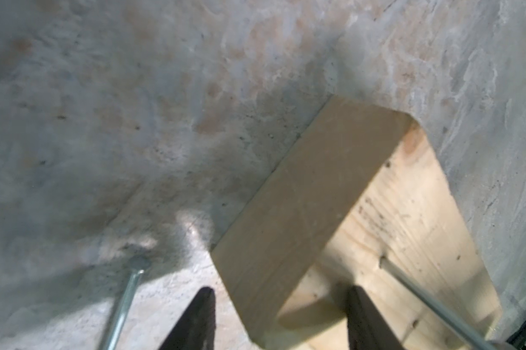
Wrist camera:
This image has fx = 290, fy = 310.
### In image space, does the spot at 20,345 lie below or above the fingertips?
below

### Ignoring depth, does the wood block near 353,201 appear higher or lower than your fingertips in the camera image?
higher

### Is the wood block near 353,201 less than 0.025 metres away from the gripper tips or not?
no

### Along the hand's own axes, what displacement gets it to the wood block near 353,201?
right by 0.022 metres, up by 0.033 metres and forward by 0.005 metres

